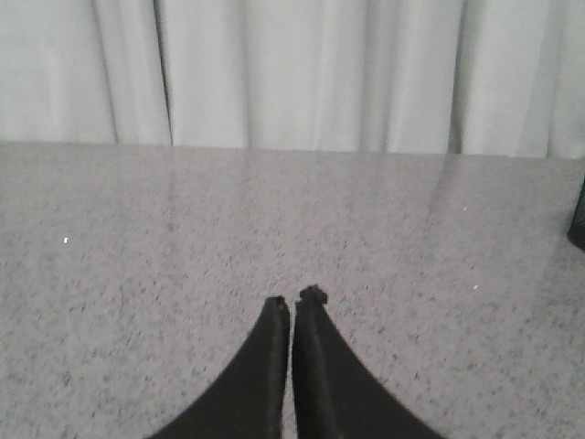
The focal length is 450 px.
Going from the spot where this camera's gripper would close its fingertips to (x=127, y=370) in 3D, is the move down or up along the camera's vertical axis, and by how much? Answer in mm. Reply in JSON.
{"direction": "down", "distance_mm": 59}

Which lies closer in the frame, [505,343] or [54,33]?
[505,343]

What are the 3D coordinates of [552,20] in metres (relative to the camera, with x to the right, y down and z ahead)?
(0.338, -0.235, 0.592)

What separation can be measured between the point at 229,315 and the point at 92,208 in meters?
0.213

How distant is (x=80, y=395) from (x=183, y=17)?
45.0cm

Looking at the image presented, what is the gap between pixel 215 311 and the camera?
0.973 feet

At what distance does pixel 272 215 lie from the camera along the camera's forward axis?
440 millimetres

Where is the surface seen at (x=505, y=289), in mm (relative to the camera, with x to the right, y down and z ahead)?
(161, 67, 343)

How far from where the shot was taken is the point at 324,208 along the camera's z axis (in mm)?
461

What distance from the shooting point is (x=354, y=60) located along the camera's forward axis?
590 mm

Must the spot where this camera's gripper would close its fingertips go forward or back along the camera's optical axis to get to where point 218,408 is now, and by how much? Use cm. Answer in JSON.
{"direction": "back", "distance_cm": 4.9}

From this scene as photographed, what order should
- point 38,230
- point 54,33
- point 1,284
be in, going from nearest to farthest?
point 1,284 → point 38,230 → point 54,33

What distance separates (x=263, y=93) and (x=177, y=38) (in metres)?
0.131

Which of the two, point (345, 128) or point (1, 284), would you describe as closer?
point (1, 284)

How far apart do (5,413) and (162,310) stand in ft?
0.325

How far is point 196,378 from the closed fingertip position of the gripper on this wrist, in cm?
15.1

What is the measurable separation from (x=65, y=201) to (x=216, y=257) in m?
0.184

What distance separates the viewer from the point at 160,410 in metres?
0.224

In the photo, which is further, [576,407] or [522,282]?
[522,282]

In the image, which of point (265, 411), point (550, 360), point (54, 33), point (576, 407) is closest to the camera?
point (265, 411)

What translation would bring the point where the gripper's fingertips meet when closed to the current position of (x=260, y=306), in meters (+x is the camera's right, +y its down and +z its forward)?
(-0.021, 0.038, 0.188)

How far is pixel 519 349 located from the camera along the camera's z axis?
0.281 meters

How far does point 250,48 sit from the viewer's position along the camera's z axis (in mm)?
599

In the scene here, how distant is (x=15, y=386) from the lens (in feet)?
0.764

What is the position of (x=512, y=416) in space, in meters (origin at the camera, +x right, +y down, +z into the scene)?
(0.113, 0.111, 0.234)

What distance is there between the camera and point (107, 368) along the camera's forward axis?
24.8 cm

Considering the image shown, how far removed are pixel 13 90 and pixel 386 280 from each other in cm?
52.1
